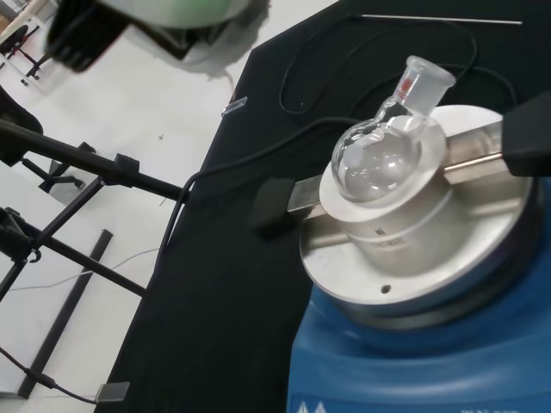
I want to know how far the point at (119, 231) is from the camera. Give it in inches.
109.9 in
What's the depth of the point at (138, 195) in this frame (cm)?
293.4 cm
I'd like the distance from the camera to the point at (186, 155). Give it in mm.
2827 mm
